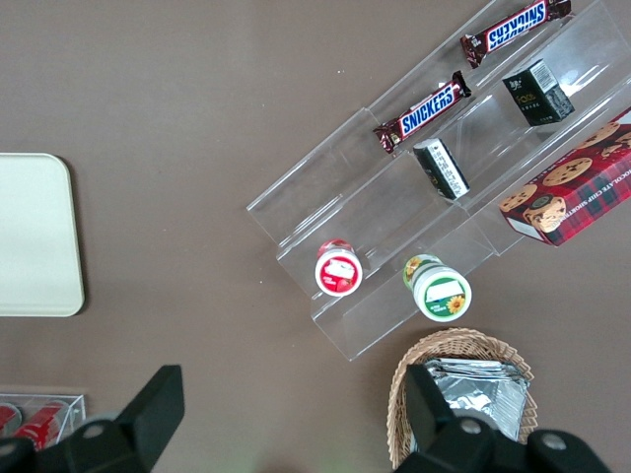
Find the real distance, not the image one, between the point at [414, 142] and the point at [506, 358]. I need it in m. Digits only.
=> 0.347
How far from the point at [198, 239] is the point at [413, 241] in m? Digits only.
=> 0.318
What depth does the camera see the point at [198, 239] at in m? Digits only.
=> 0.594
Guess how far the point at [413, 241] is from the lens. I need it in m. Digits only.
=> 0.537
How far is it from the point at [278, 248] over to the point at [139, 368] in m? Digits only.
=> 0.308
